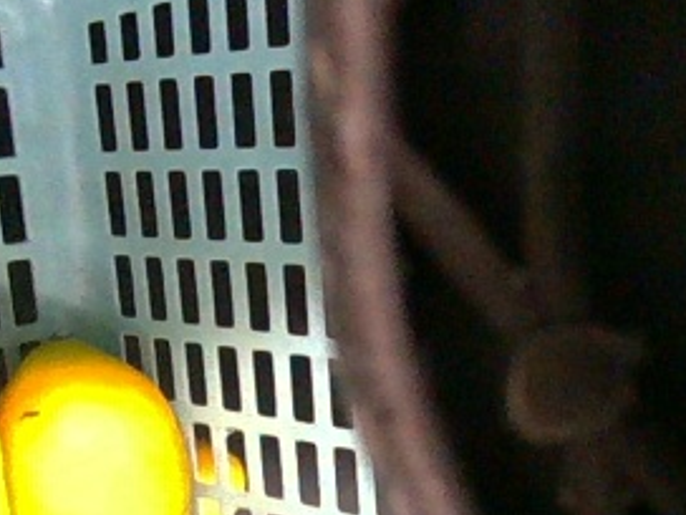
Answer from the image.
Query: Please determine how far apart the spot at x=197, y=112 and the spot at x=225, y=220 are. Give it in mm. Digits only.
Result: 32
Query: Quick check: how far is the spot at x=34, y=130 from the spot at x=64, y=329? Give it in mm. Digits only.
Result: 64
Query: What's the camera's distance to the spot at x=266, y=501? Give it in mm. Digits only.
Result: 319
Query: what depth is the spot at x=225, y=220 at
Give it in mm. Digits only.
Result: 311
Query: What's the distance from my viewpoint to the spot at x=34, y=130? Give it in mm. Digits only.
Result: 338
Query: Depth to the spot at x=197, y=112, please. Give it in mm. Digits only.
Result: 310
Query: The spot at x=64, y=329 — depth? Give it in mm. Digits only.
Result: 341
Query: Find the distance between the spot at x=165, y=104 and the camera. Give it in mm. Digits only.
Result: 319
